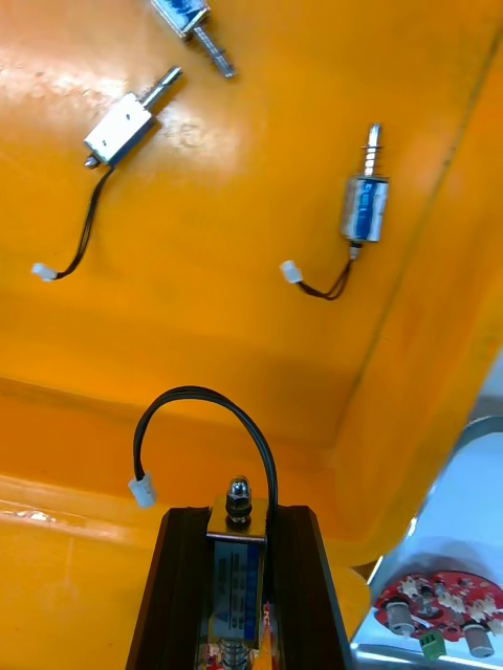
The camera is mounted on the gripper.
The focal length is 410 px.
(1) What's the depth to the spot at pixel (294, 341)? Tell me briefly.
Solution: 9.0 inches, roughly.
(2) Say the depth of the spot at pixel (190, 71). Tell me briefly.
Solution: 7.2 inches or so.
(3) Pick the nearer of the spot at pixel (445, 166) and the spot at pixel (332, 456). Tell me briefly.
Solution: The spot at pixel (445, 166) is in front.
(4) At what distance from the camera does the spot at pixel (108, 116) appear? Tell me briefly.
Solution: About 6.9 inches from the camera.
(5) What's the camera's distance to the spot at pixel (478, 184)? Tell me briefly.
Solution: The spot at pixel (478, 184) sits about 6.9 inches away.
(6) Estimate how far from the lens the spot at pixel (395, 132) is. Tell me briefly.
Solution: About 7.5 inches.
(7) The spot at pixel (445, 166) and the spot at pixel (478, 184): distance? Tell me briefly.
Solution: The distance is about 1.1 inches.
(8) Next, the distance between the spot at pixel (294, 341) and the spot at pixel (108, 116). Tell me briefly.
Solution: About 5.6 inches apart.
